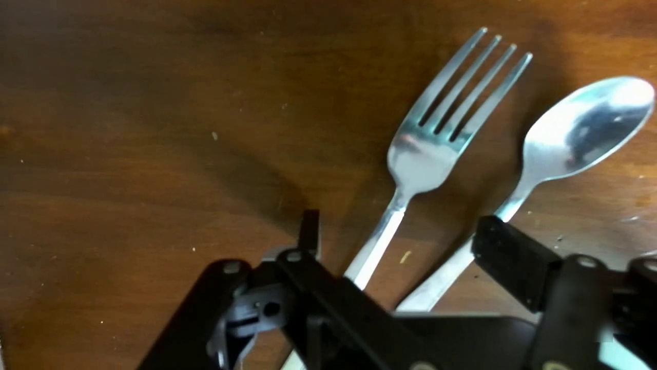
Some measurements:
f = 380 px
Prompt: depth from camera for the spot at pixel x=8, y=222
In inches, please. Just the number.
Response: 6.9

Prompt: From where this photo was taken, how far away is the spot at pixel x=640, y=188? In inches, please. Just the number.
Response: 6.4

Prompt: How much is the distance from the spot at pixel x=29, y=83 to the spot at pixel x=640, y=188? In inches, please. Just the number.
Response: 10.3

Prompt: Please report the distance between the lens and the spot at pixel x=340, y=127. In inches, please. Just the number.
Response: 6.2

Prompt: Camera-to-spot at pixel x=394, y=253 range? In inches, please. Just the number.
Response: 6.8

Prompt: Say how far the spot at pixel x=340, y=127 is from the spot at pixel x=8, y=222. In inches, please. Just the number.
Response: 6.3

